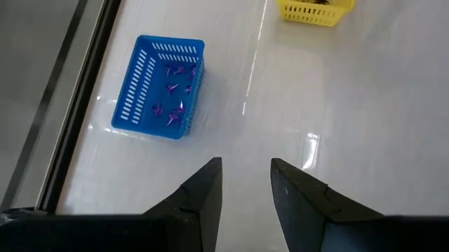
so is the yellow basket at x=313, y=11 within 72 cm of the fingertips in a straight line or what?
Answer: Yep.
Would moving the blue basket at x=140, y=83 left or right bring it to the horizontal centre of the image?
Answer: Right.
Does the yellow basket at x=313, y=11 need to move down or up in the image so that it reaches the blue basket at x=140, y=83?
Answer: Down.
